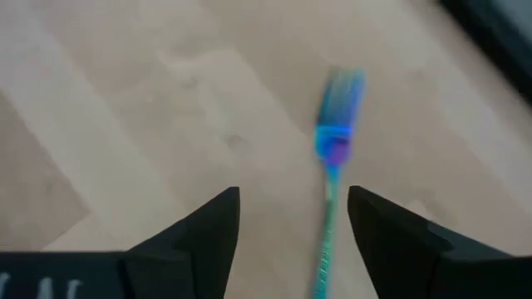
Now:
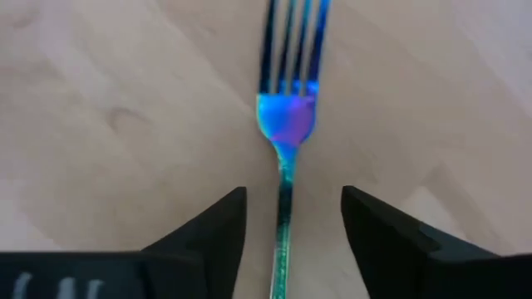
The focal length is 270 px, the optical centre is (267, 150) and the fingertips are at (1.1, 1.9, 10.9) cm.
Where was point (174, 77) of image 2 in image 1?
[266, 119]
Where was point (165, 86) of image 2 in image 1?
[260, 124]
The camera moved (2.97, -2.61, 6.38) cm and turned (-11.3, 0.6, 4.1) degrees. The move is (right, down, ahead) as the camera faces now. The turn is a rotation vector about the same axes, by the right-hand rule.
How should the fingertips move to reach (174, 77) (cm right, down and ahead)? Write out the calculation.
Same point in image 1: (266, 119)
Lens distortion: small
Corrected for the turn = (266, 119) rotated by (11.3, -0.6, -4.1) degrees = (259, 63)
Shift in x = 259 − 174 = 85 px
Pixels from centre = 259 − 267 = -8 px
Depth = (focal length × move right − pixels from centre × move ahead) ÷ shift = (270 × 2.97 − (-8) × 6.38) ÷ 85 = (801.9 − (-51.04)) ÷ 85 = 852.94 ÷ 85 = 10.0 cm
Right of the camera = (x − centre x) × depth ÷ focal length = (174 − 267) × 10.0 ÷ 270 = -3.4 cm
Down from the camera = (y − centre y) × depth ÷ focal length = (77 − 150) × 10.0 ÷ 270 = -2.7 cm
Offset = (right, down, depth) − fingertips = (-3.4, -2.7, 10.0) − (1.1, 1.9, 10.9) = (-4.5, -4.6, -0.9) cm
Between the fingers? no
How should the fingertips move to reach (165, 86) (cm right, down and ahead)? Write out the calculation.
Same point in image 1: (260, 124)
Lens distortion: small
Corrected for the turn = (260, 124) rotated by (11.3, -0.6, -4.1) degrees = (253, 69)
Shift in x = 253 − 165 = 88 px
Pixels from centre = 253 − 267 = -14 px
Depth = (focal length × move right − pixels from centre × move ahead) ÷ shift = (270 × 2.97 − (-14) × 6.38) ÷ 88 = (801.9 − (-89.32)) ÷ 88 = 891.22 ÷ 88 = 10.1 cm
Right of the camera = (x − centre x) × depth ÷ focal length = (165 − 267) × 10.1 ÷ 270 = -3.8 cm
Down from the camera = (y − centre y) × depth ÷ focal length = (86 − 150) × 10.1 ÷ 270 = -2.4 cm
Offset = (right, down, depth) − fingertips = (-3.8, -2.4, 10.1) − (1.1, 1.9, 10.9) = (-4.9, -4.3, -0.8) cm
Between the fingers? no
